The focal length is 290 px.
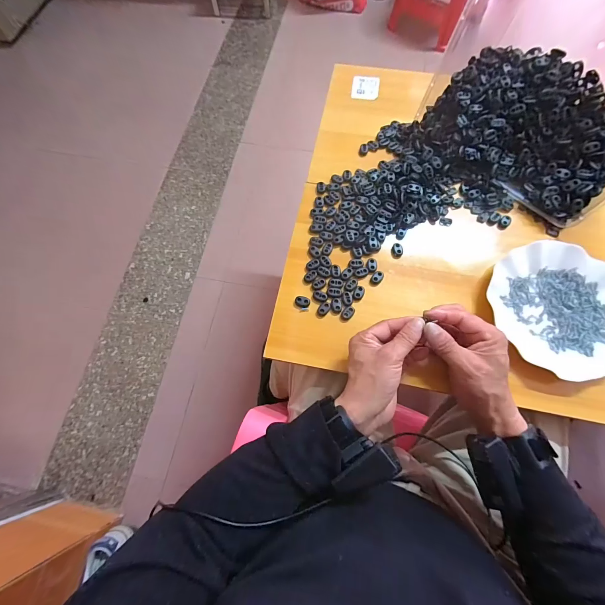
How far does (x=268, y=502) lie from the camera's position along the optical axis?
30.9 cm

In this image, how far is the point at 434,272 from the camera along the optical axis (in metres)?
0.437

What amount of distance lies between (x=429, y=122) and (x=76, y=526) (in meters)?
1.092

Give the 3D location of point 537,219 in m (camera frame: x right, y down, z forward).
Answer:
(0.365, -0.129, 0.457)

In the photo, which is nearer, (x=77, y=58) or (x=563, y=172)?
(x=563, y=172)

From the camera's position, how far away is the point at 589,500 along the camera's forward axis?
2.556 ft

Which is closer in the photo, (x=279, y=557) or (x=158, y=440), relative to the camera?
(x=279, y=557)

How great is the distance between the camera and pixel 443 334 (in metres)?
0.327

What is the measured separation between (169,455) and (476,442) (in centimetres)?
79.0

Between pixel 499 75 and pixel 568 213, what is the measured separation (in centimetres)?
23.9

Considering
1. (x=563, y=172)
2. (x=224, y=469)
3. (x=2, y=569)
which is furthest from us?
(x=2, y=569)

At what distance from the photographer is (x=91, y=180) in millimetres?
1004

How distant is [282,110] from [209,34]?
72.4 centimetres

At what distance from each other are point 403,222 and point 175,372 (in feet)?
2.488

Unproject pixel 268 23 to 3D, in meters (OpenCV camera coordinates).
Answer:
(-0.173, -1.417, 1.492)

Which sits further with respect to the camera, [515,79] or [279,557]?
[515,79]

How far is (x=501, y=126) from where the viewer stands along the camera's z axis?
459mm

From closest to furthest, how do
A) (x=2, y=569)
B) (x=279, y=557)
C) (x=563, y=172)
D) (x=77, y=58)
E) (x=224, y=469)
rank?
(x=279, y=557)
(x=224, y=469)
(x=563, y=172)
(x=2, y=569)
(x=77, y=58)

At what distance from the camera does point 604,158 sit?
1.391ft

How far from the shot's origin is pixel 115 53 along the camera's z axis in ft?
4.460

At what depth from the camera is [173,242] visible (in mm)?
1066

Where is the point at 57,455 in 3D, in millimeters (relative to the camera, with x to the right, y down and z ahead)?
(-679, 425, 816)

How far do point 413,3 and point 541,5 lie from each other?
1425 millimetres
